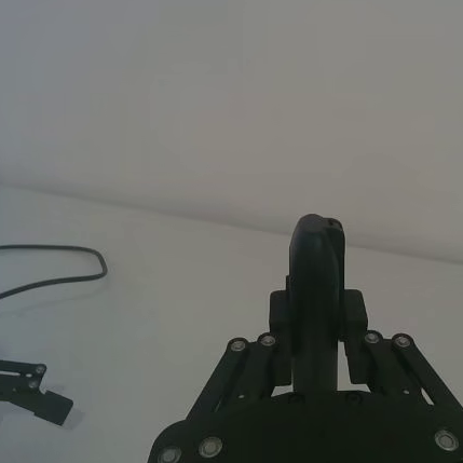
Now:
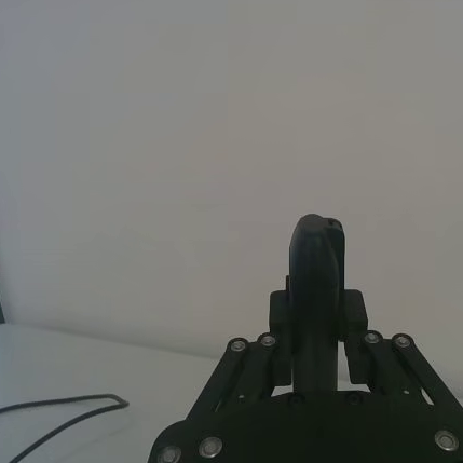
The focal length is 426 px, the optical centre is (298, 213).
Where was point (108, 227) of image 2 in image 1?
[91, 78]
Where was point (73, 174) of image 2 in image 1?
[50, 13]
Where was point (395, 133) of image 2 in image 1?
out of view
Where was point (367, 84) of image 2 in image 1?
out of view
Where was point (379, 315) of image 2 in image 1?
[378, 180]
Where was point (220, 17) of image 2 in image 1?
out of view
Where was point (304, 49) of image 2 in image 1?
out of view
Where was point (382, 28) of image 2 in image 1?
out of view
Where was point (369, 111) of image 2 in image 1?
out of view
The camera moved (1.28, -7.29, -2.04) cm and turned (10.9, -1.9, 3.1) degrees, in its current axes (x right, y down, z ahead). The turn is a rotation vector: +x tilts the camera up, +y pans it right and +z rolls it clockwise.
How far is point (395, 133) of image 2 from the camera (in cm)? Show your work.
Match in image 1: out of view, so can't triangulate
Estimated depth ≈ 44.6 cm
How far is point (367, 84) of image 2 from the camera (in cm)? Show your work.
Match in image 1: out of view, so can't triangulate
Estimated depth ≈ 44.0 cm
